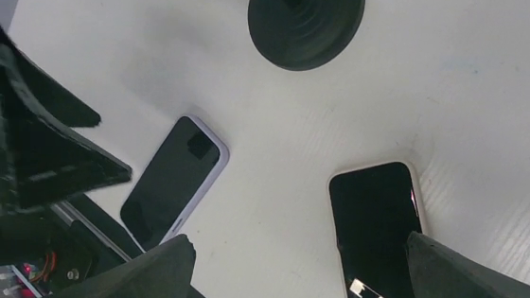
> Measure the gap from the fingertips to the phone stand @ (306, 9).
approximately 0.250 m
